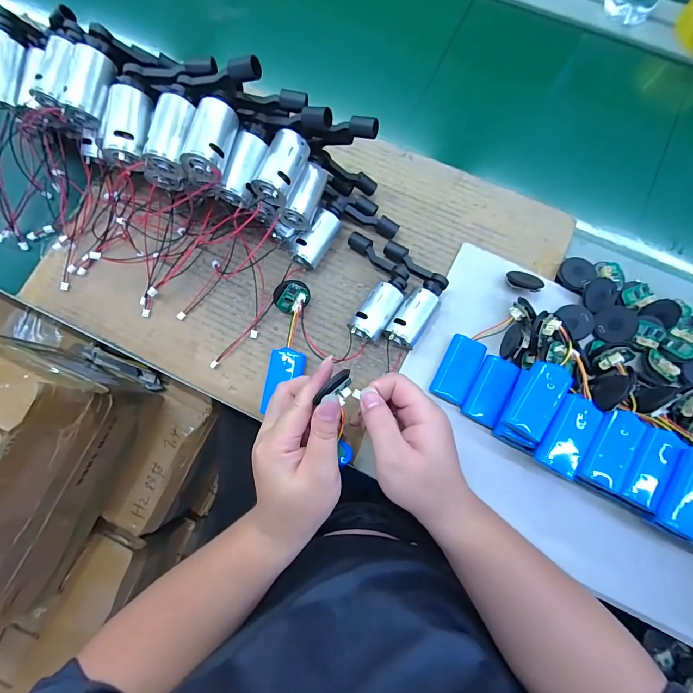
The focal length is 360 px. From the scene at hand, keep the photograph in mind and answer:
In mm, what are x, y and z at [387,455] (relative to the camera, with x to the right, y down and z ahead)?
(30, 79, 263)

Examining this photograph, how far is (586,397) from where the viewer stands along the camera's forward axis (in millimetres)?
325

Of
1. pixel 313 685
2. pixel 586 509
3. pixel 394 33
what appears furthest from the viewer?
pixel 394 33

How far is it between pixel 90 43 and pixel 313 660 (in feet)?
1.806

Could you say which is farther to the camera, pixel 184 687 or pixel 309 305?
pixel 309 305

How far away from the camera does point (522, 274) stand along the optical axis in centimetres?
38.1

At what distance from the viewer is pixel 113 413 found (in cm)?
50.5

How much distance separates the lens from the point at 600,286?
1.241 ft

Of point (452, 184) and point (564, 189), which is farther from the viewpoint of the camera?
point (564, 189)

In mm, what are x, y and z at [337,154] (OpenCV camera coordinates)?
(-11, -233, 439)

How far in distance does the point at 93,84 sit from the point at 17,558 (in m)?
0.539

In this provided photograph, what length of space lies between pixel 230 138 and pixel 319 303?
0.175 m

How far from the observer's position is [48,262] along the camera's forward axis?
0.412m

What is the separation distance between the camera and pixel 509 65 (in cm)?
74.1

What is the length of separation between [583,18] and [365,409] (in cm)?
62.7

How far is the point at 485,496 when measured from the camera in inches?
14.10

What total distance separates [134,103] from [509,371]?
424 mm

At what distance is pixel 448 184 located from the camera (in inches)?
16.85

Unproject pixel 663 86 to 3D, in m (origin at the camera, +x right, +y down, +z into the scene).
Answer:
(0.473, -0.388, 0.539)

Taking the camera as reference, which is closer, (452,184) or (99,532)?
(452,184)

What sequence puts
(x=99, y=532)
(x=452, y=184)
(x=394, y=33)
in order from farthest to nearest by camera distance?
(x=394, y=33), (x=99, y=532), (x=452, y=184)

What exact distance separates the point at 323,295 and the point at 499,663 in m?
0.365

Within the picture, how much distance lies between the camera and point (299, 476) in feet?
0.869
